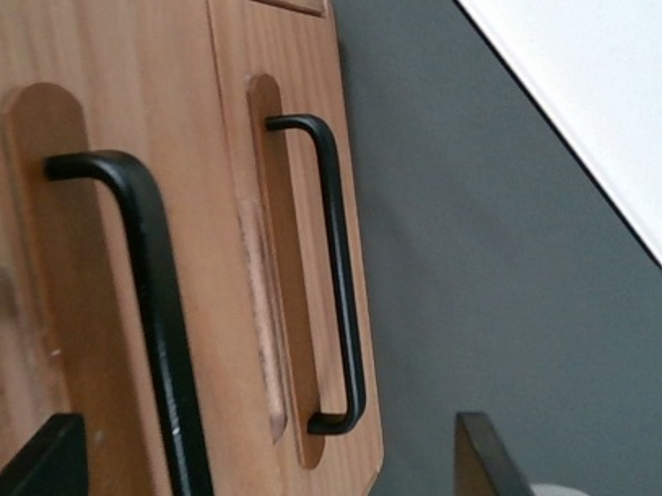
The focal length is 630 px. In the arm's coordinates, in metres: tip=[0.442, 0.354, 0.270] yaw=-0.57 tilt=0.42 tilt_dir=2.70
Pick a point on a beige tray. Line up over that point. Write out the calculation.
Beige tray: at (620, 30)
Spot straight below the gripper: (466, 214)
Error right in the image ~ 0.084 m
Error up in the image ~ 0.112 m
Image right, in the arm's axes = (cos(yaw), sin(yaw)) = (cos(-0.57), sin(-0.57)) = (0.842, -0.540)
Image up, in the arm's axes = (-sin(yaw), cos(yaw)) = (0.540, 0.842)
Move = error right * image right + error up * image up = 0.084 * (0.842, -0.540) + 0.112 * (0.540, 0.842) = (0.131, 0.049) m
New position = tip + move = (0.442, 0.354) + (0.131, 0.049) = (0.573, 0.403) m
Distance to move = sqrt(0.131**2 + 0.049**2) = 0.140 m
Already lined up (within 0.02 m)? 0.140 >= 0.02, so no
